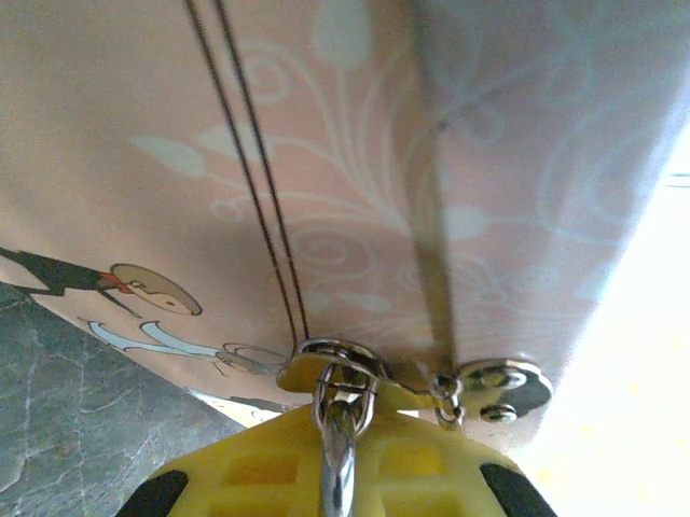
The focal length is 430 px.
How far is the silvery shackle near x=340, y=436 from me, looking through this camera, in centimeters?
Looks like 6.3cm.
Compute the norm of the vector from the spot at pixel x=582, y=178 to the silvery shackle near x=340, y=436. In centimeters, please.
I'd say 4.7cm.
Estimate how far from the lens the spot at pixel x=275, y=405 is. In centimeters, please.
Approximately 11.0cm.
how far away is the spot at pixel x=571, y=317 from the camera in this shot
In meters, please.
0.055m, roughly.
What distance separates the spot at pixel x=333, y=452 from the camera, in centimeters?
Maybe 6.0cm.
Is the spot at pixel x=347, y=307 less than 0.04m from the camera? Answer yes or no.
no
